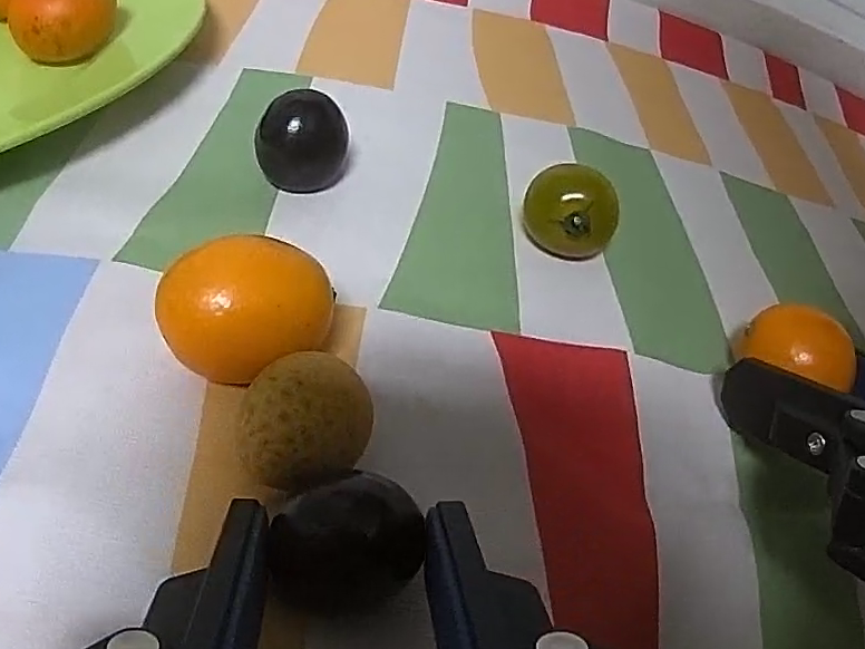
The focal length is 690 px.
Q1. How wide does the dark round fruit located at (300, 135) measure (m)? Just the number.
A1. 0.027

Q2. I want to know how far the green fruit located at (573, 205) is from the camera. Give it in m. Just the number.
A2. 0.179

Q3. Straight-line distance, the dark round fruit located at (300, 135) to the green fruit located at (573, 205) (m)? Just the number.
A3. 0.078

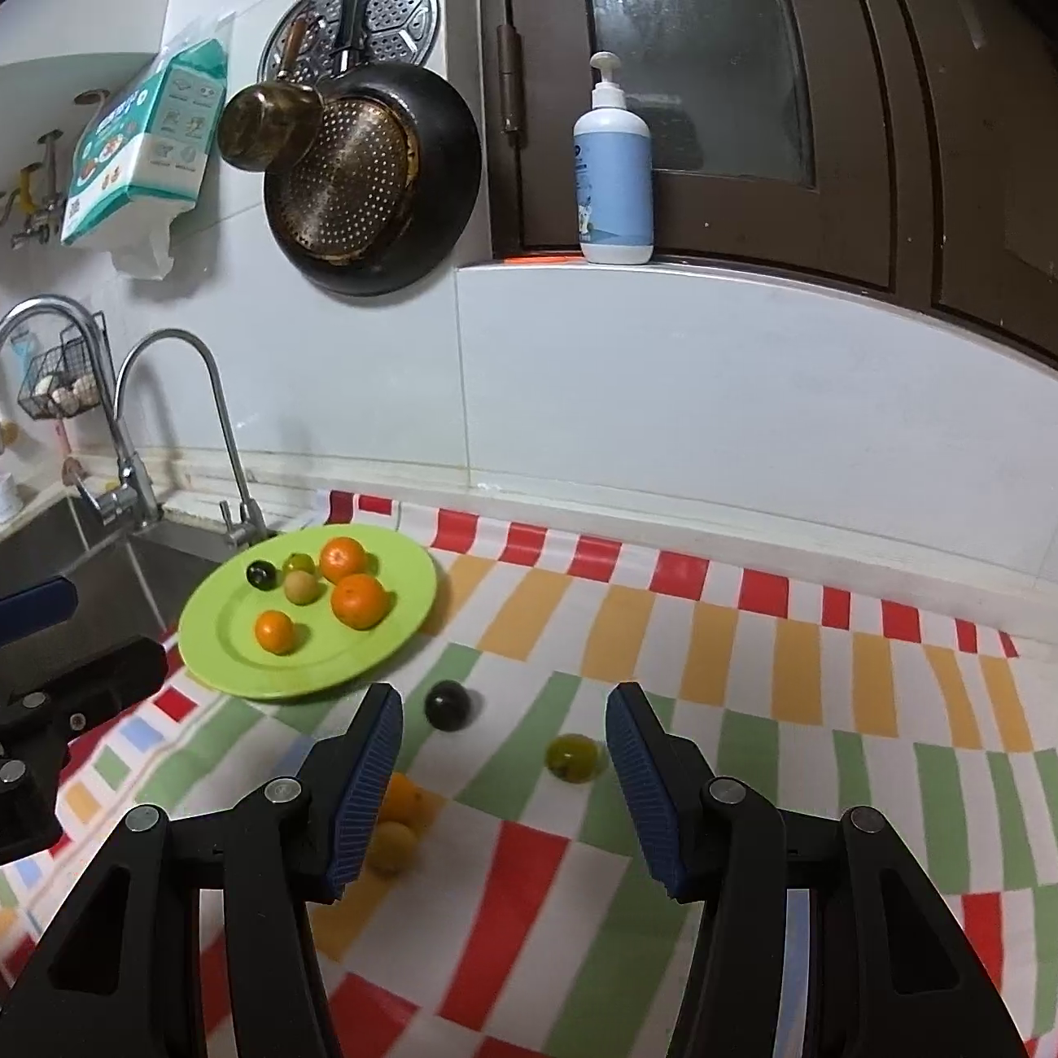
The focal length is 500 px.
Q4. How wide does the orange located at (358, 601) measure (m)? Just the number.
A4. 0.041

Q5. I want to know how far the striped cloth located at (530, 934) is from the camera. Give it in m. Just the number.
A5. 0.181

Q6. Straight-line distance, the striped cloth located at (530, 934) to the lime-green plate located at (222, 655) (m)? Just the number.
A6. 0.283

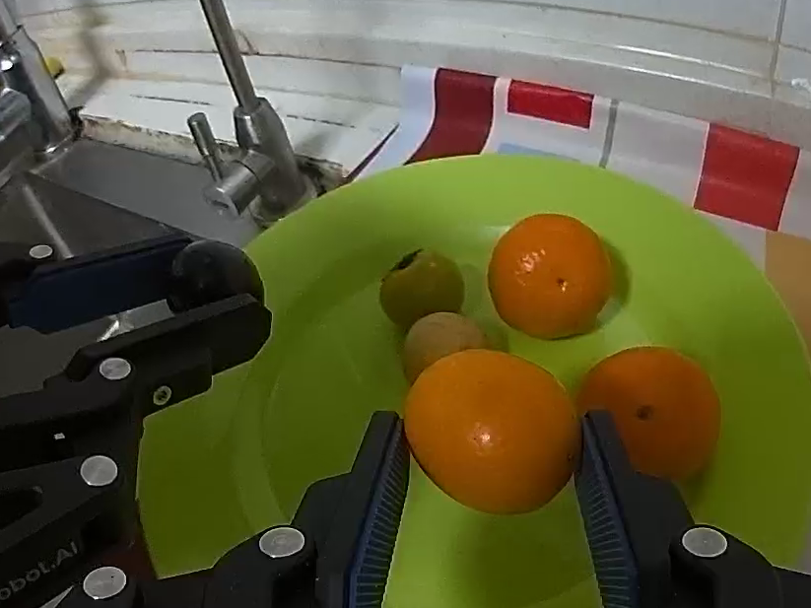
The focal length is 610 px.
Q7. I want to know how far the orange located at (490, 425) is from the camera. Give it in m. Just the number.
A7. 0.102

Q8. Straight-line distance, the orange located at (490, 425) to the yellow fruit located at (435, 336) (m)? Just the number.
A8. 0.082

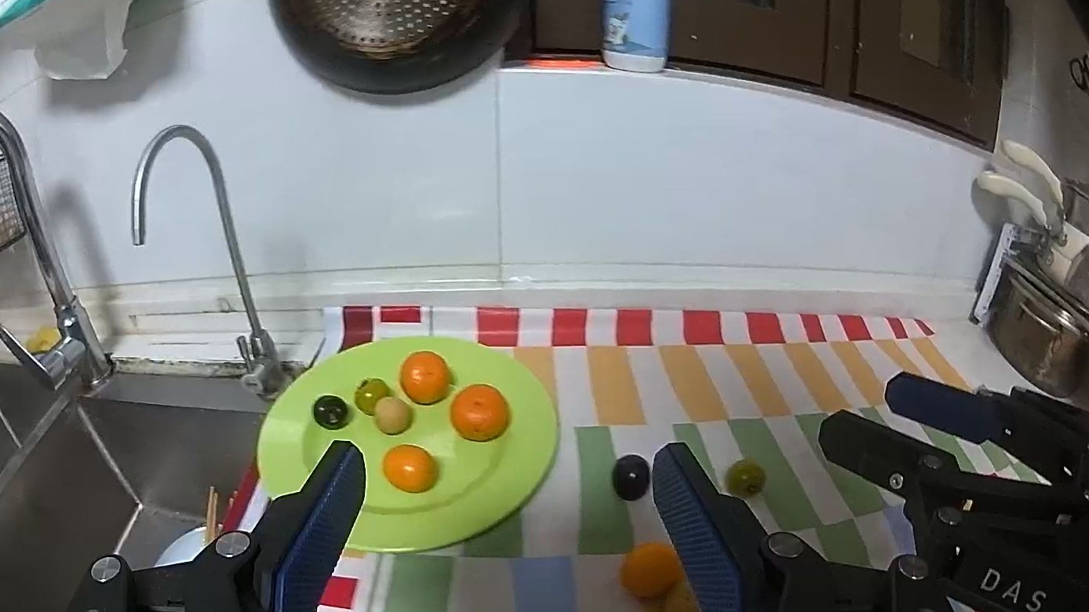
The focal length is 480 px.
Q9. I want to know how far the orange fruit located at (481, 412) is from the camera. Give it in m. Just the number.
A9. 0.328

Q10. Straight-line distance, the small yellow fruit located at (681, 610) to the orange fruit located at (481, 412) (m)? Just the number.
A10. 0.184

